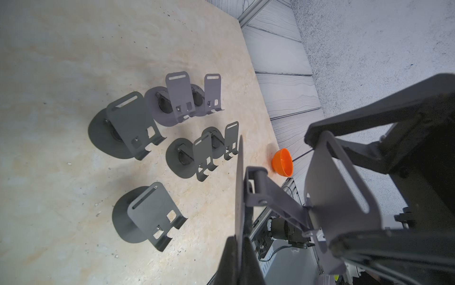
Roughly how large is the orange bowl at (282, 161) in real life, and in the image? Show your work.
Real size ≈ 10.2 cm
Edge pixels: (282, 148), (282, 175)
Size in pixels = 175 − 148 = 27 px
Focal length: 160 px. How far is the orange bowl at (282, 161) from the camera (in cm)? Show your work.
Distance from the camera = focal length × real size ÷ size in pixels = 160 × 10.2 ÷ 27 = 60.4 cm
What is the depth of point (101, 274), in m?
0.219
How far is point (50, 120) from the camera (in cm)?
21.1
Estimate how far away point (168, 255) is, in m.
0.290
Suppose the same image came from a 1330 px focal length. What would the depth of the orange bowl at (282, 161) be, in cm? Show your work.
Distance from the camera = focal length × real size ÷ size in pixels = 1330 × 10.2 ÷ 27 = 502.4 cm
